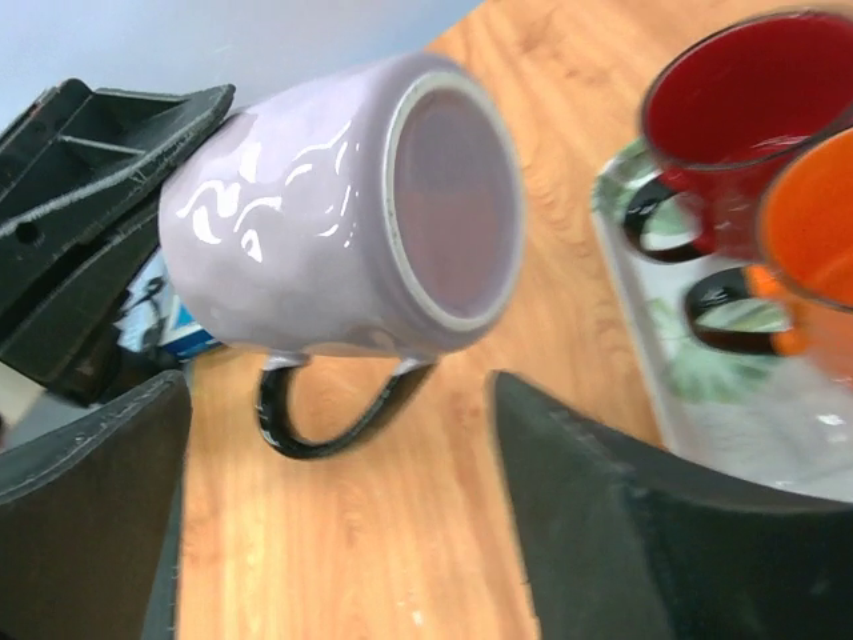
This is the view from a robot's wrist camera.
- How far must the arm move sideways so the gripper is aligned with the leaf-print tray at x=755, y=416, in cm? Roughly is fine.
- Just about 20 cm to the right.
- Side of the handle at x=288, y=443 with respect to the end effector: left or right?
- The handle at x=288, y=443? left.
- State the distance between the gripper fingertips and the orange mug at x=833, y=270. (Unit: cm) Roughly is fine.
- 26 cm away.
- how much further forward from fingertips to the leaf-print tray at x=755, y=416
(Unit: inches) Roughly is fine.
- 2 in along the approach axis.
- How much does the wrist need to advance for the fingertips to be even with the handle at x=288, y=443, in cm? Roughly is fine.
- Approximately 1 cm.
